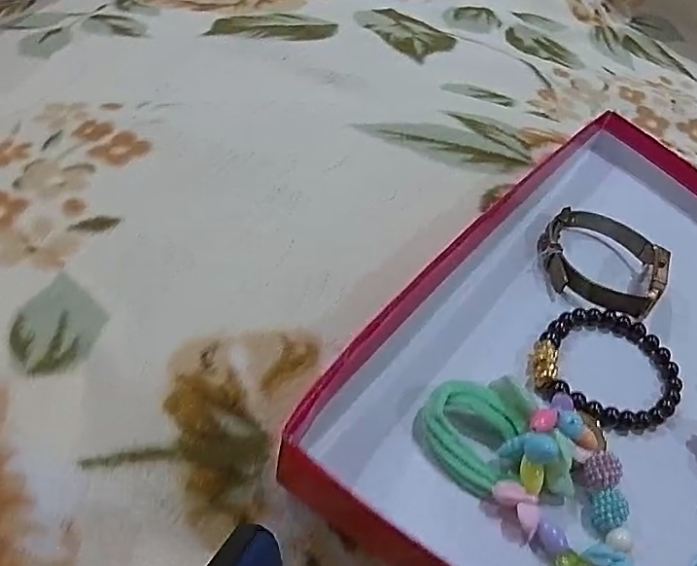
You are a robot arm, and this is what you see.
How far is the spot at (13, 183) from where the picture was taken (meters)?
Answer:
0.264 m
Could you check if the spot at (278, 305) is closer to the camera than 0.1 m? Reply YES or NO.
Answer:
NO
Is it the spot at (495, 272) or the spot at (420, 504) that's closer to the camera?
Answer:
the spot at (420, 504)
Estimate the depth separation of the spot at (642, 46) relative to the spot at (165, 234). Use meters.
Answer:
0.226 m
